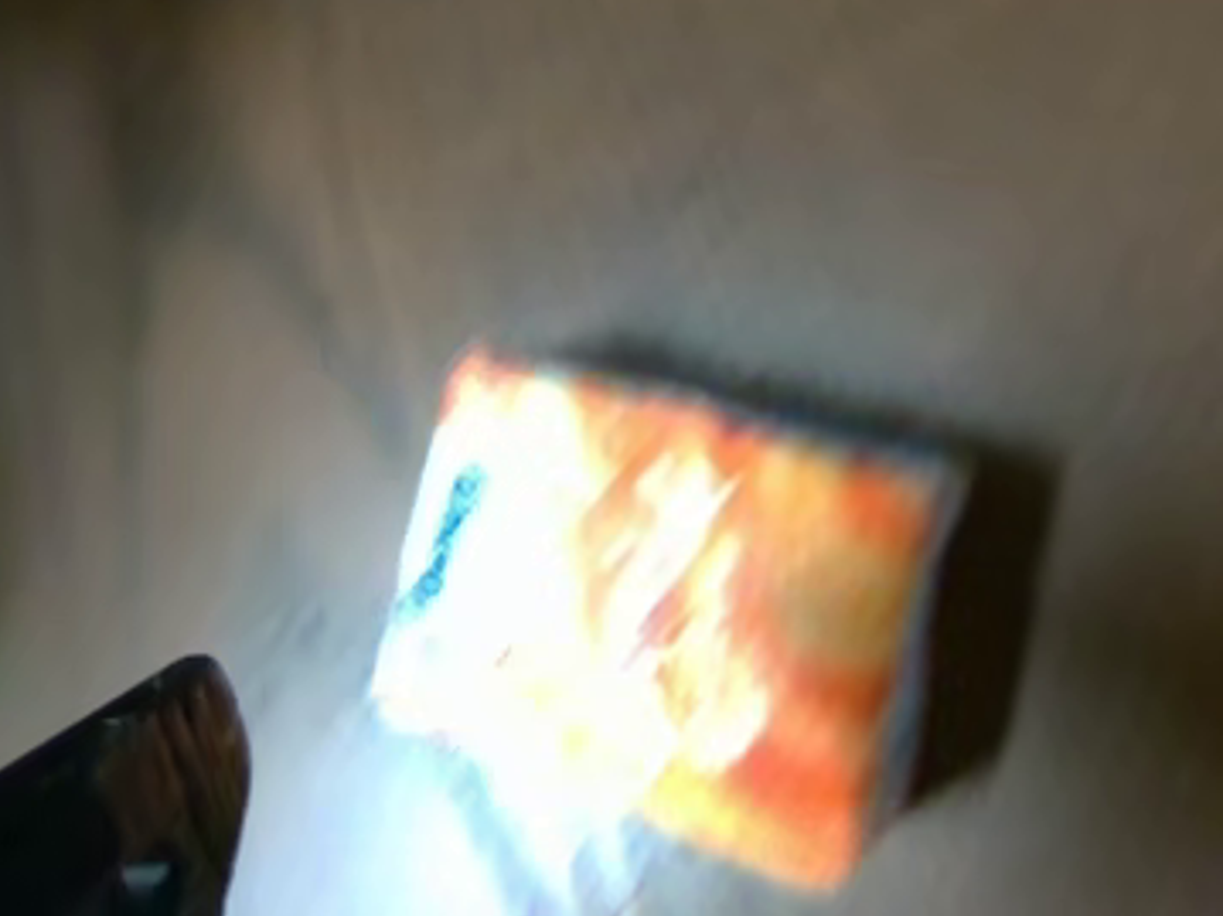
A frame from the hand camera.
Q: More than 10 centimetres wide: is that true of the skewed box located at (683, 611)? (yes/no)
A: no
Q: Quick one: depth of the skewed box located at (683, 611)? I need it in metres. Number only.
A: 0.141
